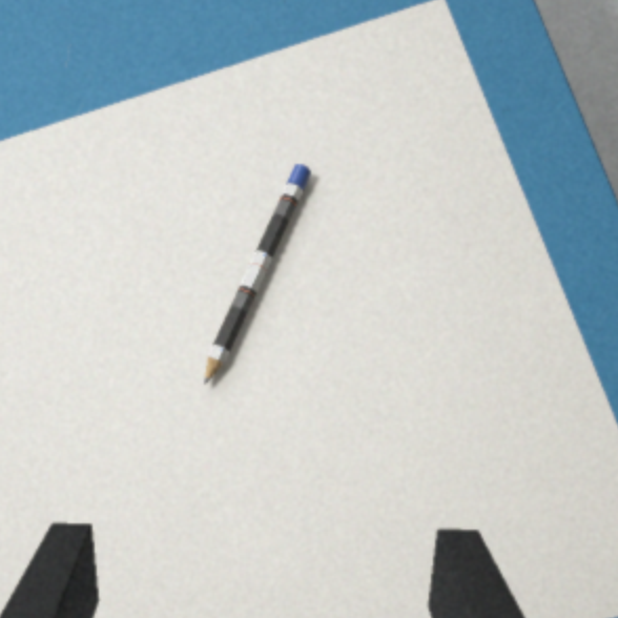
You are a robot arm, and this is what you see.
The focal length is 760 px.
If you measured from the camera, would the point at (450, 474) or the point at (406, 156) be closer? the point at (450, 474)
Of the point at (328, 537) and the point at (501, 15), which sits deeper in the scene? the point at (501, 15)
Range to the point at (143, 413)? about 374mm
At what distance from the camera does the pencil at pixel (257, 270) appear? about 387mm
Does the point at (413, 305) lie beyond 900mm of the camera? nope
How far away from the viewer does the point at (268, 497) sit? about 355mm
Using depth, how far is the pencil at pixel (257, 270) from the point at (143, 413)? about 92mm
